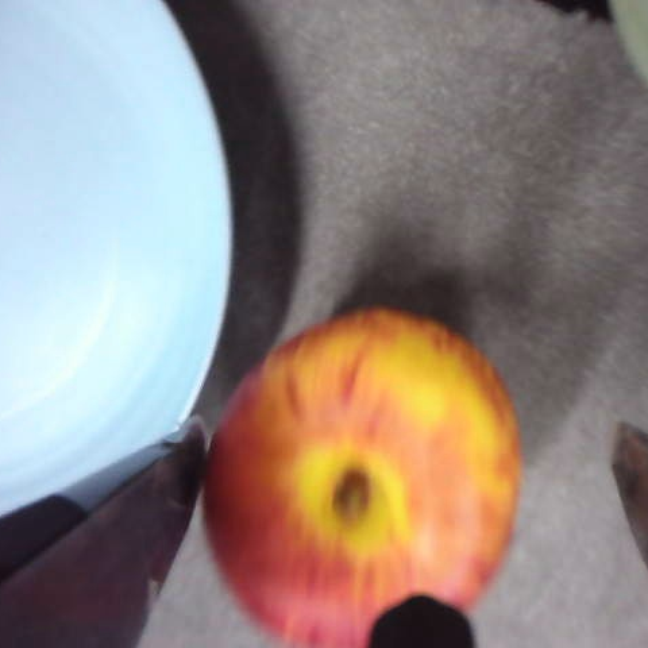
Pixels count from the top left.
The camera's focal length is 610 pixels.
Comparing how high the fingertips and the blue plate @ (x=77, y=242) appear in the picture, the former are lower.
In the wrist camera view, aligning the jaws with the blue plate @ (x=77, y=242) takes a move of 3.7 in to the left and 1.2 in up.
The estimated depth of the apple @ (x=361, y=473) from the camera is 4.5 in.
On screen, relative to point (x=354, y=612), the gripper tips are higher.
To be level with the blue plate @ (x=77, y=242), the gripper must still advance 2.2 in.
